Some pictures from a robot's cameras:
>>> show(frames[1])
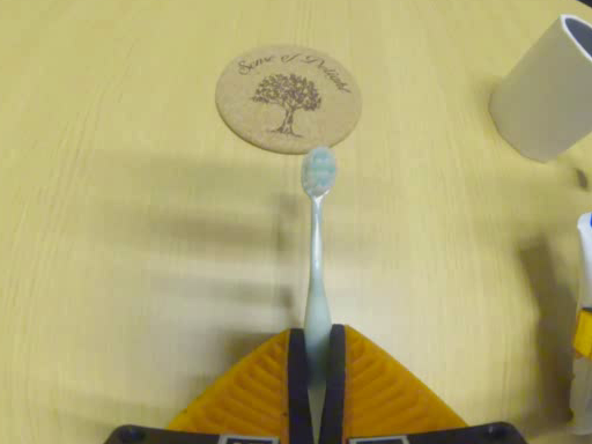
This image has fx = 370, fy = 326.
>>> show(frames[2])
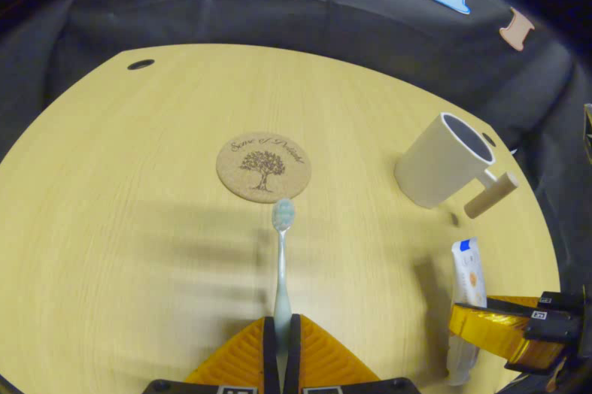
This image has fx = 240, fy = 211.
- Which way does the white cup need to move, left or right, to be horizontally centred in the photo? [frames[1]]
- left
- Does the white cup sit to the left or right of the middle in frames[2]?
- right
